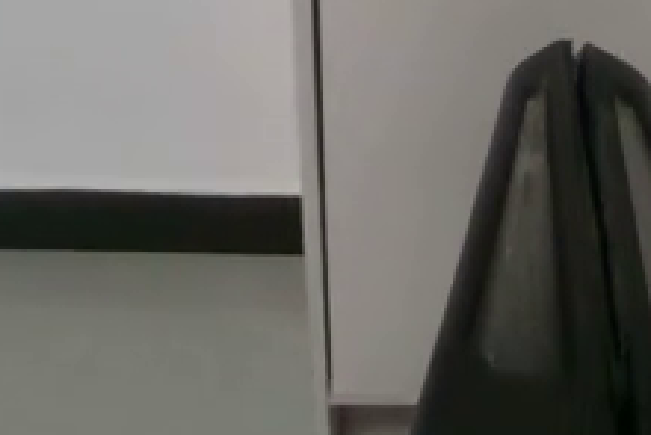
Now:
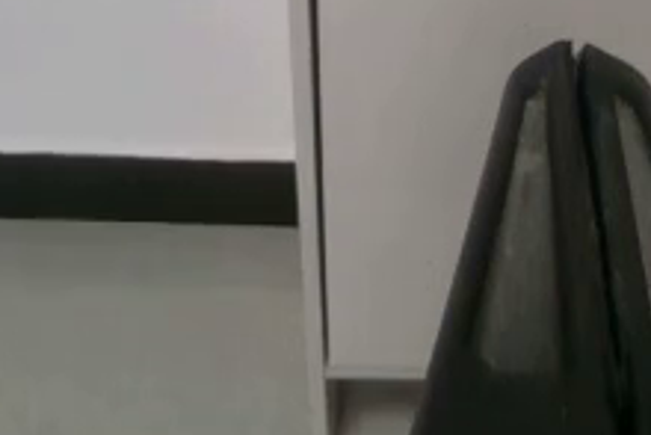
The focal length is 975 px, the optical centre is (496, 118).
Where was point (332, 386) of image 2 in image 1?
[335, 410]
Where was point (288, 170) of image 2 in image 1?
[293, 202]
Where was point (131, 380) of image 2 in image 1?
[148, 403]
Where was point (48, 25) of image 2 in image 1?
[71, 75]
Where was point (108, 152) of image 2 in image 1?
[124, 189]
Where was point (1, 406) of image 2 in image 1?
[28, 428]
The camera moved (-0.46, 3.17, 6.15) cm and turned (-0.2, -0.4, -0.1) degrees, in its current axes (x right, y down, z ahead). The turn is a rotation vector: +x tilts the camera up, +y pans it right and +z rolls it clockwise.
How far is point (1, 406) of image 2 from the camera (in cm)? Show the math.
Same point in image 1: (28, 428)
Lens distortion: small
With the camera's turn undone = (28, 428) rotated by (0.2, 0.4, 0.1) degrees = (36, 422)
Disparity in x = 36 − 1 = 35 px
Pixels from centre = 36 − 496 = -460 px
Depth = (focal length × move right − pixels from centre × move ahead) ÷ disparity = (975 × (-0.46) − (-460) × 6.15) ÷ 35 = (-448.5 − (-2829)) ÷ 35 = 2380.5 ÷ 35 = 68.0 cm
